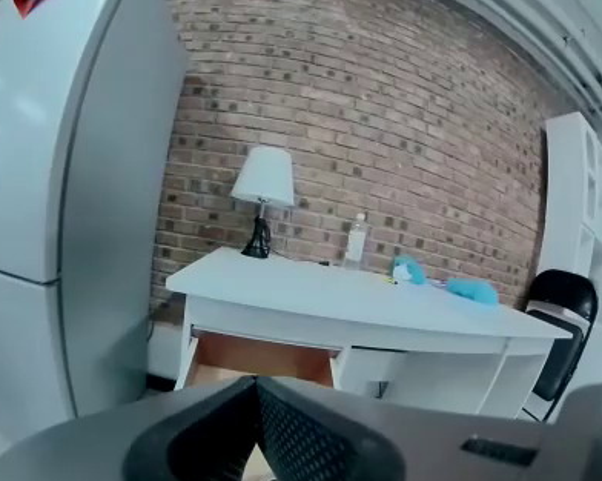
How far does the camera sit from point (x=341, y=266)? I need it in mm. I'd say 972 mm.
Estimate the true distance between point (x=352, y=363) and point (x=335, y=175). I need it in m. Somewhere around 0.754 m.
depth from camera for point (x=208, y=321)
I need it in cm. I'd estimate 37.5 cm.
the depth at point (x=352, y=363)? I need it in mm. Approximately 874 mm.
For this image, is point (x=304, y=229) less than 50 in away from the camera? yes
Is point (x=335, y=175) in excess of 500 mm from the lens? yes
